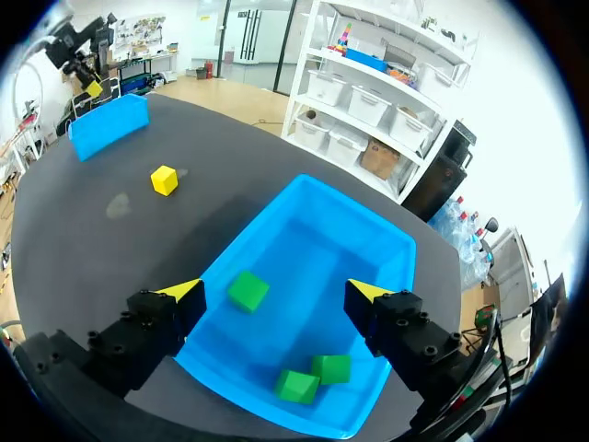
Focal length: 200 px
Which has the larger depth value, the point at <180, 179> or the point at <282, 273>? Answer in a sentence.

The point at <180, 179> is further.

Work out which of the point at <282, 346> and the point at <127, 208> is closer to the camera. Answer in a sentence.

It looks like the point at <282, 346> is nearer.

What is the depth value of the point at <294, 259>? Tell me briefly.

About 23.2 cm from the camera.

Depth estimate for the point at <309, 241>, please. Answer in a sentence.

That's 25.2 cm.

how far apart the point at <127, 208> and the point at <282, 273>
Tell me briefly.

About 24.9 cm, straight-line.

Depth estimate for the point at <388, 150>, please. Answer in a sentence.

I'd say 127.6 cm.

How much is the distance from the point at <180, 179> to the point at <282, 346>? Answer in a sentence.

I get 28.2 cm.

